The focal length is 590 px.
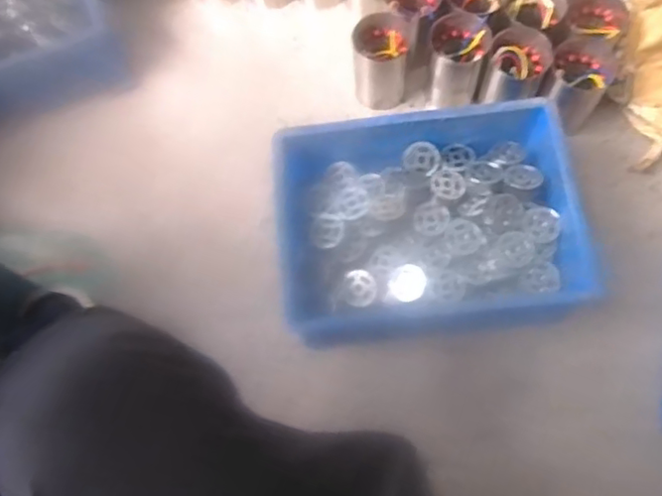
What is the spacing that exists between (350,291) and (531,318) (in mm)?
251

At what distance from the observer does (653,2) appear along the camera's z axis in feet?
2.75

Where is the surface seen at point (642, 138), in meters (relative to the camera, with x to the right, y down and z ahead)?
(0.484, -0.170, 0.921)

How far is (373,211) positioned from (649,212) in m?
0.42

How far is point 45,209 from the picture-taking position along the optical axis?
947 mm

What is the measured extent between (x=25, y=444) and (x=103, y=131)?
0.72m

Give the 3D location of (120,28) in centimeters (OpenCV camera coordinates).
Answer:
(-36.8, -38.4, 106.0)

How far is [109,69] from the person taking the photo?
3.525 ft

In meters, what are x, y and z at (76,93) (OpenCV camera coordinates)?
(-0.436, -0.265, 1.038)

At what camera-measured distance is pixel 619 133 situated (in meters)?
0.93

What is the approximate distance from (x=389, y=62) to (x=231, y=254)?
0.38m

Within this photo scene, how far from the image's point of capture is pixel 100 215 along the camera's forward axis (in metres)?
0.93

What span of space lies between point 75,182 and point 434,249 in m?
0.58

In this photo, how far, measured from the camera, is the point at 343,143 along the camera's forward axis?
33.02 inches

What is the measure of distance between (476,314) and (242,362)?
0.35 metres

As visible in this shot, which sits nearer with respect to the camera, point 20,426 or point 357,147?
point 20,426

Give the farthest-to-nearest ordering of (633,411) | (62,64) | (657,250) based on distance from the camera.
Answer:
(62,64) → (657,250) → (633,411)

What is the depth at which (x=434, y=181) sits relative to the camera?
32.89 inches

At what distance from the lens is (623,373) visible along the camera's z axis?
76.8 centimetres

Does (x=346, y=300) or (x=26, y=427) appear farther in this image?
(x=346, y=300)

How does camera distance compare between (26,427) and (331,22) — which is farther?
(331,22)

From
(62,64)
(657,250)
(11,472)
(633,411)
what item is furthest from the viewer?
(62,64)

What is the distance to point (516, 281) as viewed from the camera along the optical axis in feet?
2.64
